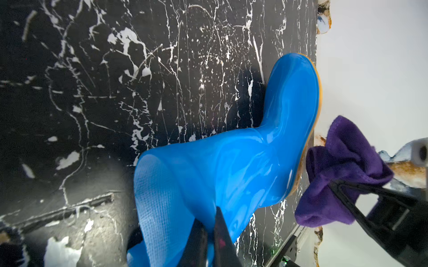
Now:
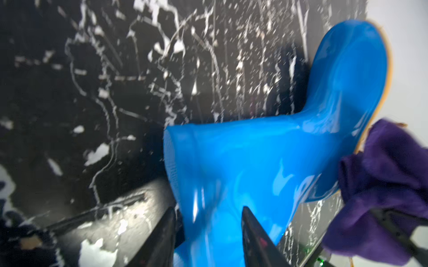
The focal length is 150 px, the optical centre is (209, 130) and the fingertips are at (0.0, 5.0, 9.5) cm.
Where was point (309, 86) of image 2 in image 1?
[265, 104]
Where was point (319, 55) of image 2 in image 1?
[271, 79]
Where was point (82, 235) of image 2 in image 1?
[49, 232]
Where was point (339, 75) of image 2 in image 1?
[286, 96]
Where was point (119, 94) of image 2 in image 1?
[91, 110]
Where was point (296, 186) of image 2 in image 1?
[257, 187]
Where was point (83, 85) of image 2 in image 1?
[59, 102]
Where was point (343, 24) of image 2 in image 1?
[288, 56]
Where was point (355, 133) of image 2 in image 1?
[301, 142]
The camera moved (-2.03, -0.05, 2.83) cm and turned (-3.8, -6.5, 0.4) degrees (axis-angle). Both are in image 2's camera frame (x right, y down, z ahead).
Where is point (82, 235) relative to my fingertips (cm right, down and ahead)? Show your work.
Same point in image 1: (49, 232)
Lens distortion: small
With the camera's turn undone = (49, 232) rotated by (3.8, 6.5, -0.4) degrees = (87, 210)
Shift in y = 210 − 235 = -25 px
Pixels from centre = 210 − 130 = 80 px
Depth = (focal length × move down − pixels from centre × move ahead) / shift = (150 × (-0.05) − 80 × 2.83) / (-25) = (-7.5 − 226.4) / (-25) = -233.9 / (-25) = 9.4 cm
Right of the camera ≈ -7.9 cm
Down from the camera ≈ 6.2 cm
From the fingertips = (right, down, depth) − fingertips = (-7.9, 6.2, 9.4) − (0.0, 5.0, 9.5) = (-7.9, 1.2, -0.1) cm
Between the fingers? no
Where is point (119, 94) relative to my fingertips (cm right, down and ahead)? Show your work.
Same point in image 1: (91, 110)
Lens distortion: small
With the camera's turn undone = (91, 110) rotated by (3.8, 6.5, -0.4) degrees = (115, 102)
Shift in y = 102 − 94 = 8 px, too small to triangulate
Depth ≈ 9.6 cm
Right of the camera = (x − centre x) × depth / focal length = (119 − 209) × 9.6 / 150 = -5.8 cm
Down from the camera = (y − centre y) × depth / focal length = (94 − 130) × 9.6 / 150 = -2.3 cm
From the fingertips = (right, down, depth) − fingertips = (-5.8, -2.3, 9.6) − (0.0, 5.0, 9.5) = (-5.8, -7.3, 0.1) cm
Between the fingers? no
